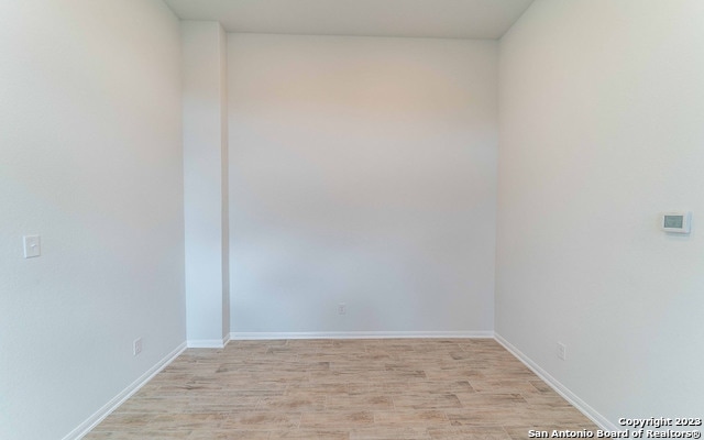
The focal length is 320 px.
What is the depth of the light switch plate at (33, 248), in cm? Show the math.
Endpoints: (32, 235), (32, 258)
Physical span ≈ 11.7 cm
Span in the image = 258 − 235 = 23 px
Depth = focal length × physical span / span in the image = 320 × 11.7 / 23 = 162.8 cm
